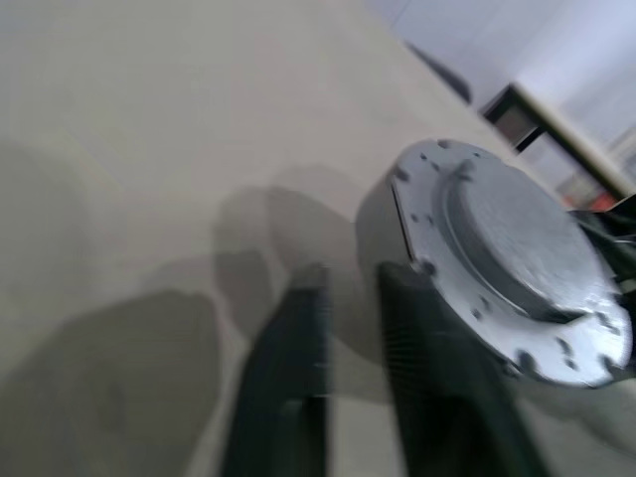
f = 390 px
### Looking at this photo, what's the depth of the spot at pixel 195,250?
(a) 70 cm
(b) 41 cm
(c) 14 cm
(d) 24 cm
c

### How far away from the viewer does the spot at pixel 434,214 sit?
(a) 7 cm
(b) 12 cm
b

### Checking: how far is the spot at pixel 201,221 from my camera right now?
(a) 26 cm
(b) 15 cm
b

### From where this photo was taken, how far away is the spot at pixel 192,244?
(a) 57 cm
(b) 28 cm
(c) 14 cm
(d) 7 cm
c

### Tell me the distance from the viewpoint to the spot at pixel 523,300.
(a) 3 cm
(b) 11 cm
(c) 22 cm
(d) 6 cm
b

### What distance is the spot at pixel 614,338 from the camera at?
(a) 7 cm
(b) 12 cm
b

